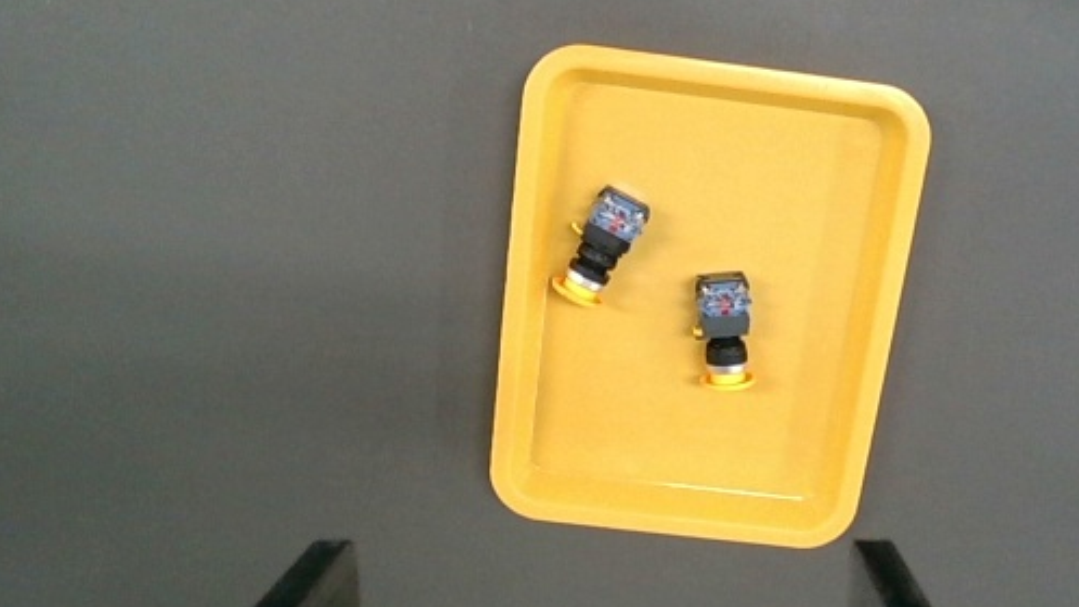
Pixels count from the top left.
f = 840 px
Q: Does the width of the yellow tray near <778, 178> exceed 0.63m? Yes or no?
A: No
